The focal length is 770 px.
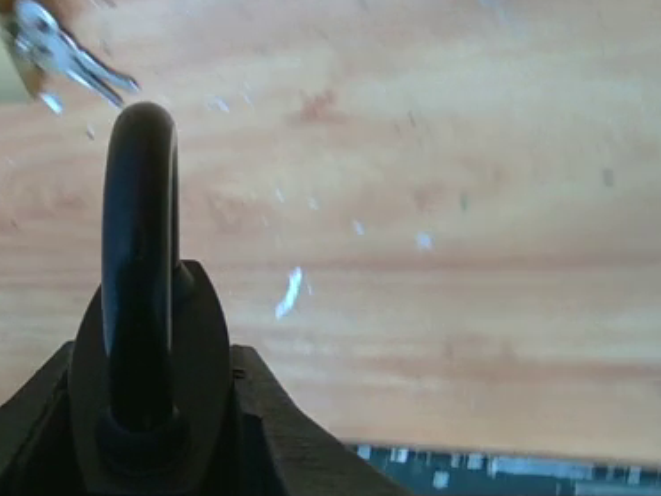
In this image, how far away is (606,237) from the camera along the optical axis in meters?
0.297

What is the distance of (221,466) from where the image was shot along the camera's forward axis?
0.110 m

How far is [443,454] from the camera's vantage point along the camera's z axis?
40.9 centimetres

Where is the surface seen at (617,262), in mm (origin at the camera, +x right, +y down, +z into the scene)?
(103, 5, 304)

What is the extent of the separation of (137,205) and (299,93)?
0.666 ft

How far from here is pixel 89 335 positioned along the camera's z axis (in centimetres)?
12.1

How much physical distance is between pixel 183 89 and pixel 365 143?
2.88 inches

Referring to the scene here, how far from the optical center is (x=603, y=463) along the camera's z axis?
38.1 centimetres

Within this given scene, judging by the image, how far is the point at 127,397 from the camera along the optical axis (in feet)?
0.323

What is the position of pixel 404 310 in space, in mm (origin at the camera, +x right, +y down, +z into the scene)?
(30, 27, 346)

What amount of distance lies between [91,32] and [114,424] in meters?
0.224

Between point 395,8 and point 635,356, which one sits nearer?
point 395,8

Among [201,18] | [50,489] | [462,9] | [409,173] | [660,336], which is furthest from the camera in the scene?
[660,336]

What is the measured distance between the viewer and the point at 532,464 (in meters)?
0.396

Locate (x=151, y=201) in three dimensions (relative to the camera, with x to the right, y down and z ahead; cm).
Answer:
(-2.2, -0.6, 9.0)

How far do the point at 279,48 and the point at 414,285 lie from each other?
0.118m

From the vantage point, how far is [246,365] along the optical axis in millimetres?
128

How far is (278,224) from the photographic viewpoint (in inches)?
13.02

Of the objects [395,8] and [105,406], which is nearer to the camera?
[105,406]

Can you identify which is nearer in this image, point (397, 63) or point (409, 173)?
point (397, 63)

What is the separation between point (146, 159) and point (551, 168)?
0.711 ft

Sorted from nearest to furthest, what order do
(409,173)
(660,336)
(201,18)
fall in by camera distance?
(201,18) → (409,173) → (660,336)

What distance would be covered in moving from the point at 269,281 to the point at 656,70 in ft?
0.580
